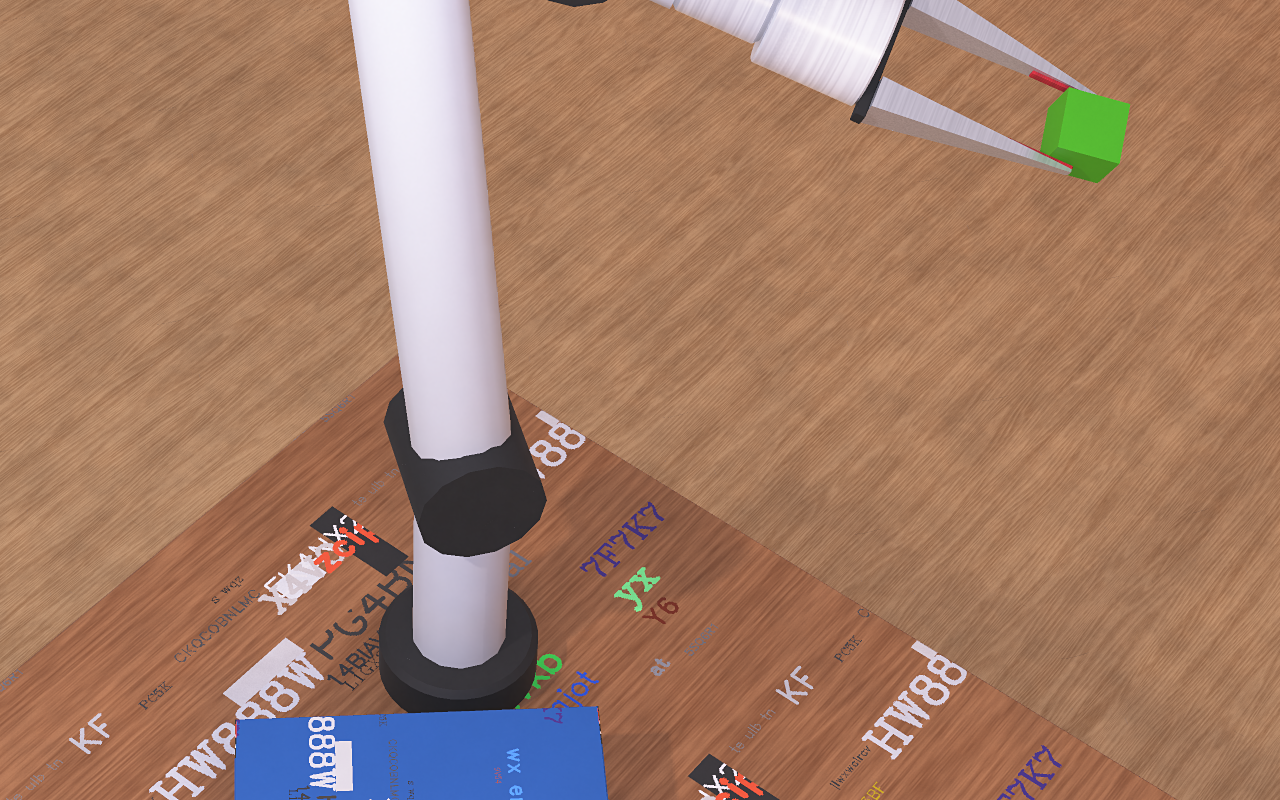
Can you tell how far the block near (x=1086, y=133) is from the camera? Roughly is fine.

Approximately 1.4 m

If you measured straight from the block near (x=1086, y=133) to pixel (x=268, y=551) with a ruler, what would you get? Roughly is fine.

Approximately 0.6 m

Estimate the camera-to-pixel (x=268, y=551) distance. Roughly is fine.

Approximately 1.7 m

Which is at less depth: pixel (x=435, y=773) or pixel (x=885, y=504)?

Pixel (x=435, y=773)

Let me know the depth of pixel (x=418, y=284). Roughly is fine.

Approximately 1.3 m

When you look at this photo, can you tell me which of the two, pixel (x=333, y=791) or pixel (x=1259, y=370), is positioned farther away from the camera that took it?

Pixel (x=1259, y=370)

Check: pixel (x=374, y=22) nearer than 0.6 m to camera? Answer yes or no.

No

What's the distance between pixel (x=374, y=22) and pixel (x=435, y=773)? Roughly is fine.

Approximately 0.5 m

